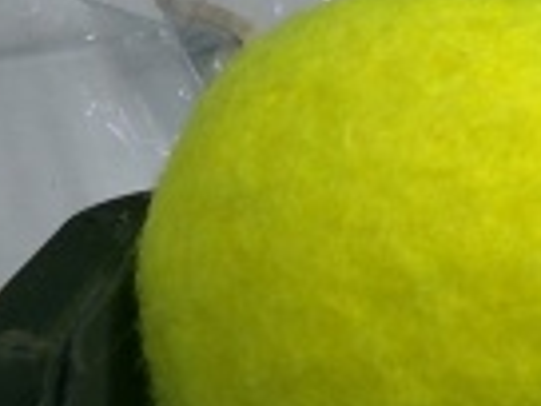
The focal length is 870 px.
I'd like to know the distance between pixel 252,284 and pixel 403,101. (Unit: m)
0.019 m
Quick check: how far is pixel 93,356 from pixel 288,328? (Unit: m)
0.019 m
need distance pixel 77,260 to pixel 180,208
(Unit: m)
0.013 m
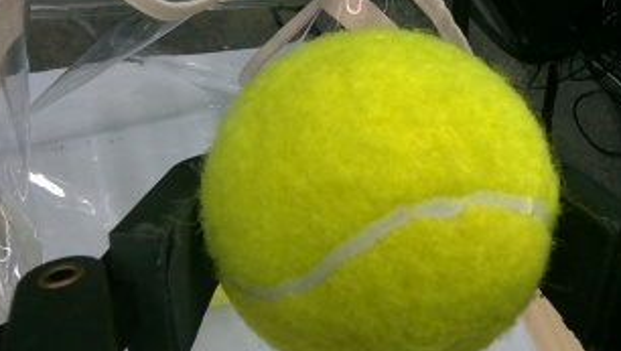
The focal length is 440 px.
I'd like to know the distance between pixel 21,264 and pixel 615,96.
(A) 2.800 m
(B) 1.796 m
(B)
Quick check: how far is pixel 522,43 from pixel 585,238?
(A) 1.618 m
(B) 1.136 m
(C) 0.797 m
(A)
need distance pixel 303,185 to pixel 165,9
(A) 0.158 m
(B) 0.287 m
(A)
